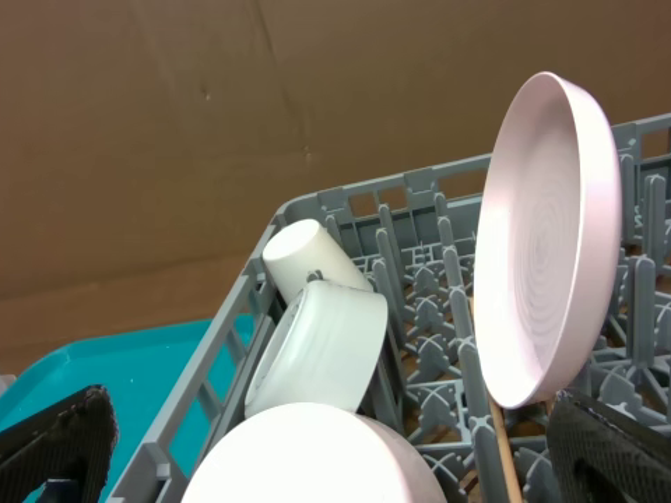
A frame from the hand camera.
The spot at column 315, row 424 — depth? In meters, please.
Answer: Somewhere near 0.21 meters.
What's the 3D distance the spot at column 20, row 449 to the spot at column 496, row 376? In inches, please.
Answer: Somewhere around 10 inches.
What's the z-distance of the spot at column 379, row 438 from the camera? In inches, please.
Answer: That's 8 inches.
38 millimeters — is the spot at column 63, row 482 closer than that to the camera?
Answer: No
